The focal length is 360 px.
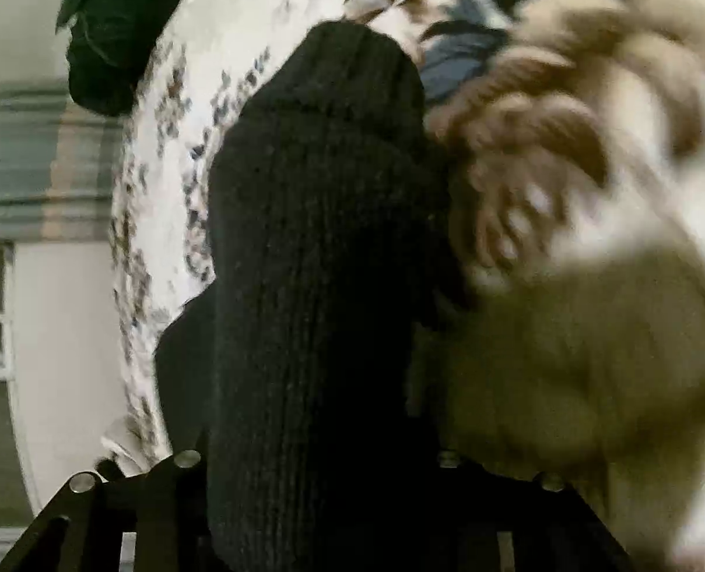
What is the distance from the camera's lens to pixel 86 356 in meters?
1.411

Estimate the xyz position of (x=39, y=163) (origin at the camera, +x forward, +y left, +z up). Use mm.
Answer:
(1297, 1660, 698)

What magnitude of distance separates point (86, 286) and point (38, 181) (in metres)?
0.661

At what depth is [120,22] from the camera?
0.725 meters

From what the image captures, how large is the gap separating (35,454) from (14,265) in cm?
99.3

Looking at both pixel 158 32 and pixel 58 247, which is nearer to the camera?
pixel 158 32

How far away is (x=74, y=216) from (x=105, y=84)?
830 millimetres

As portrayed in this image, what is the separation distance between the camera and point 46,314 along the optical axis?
51.74 inches

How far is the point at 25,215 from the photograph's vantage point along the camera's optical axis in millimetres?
1238

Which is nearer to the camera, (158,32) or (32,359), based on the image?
(158,32)

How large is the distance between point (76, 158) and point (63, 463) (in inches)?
64.67

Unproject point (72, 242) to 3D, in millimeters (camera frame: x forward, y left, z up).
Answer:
(1450, 1456, 246)

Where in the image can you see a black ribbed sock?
[318, 282]

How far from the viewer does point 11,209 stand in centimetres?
118.2

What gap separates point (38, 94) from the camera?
1.270 meters

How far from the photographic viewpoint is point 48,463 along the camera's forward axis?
113.6 cm

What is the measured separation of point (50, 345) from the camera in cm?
130.2
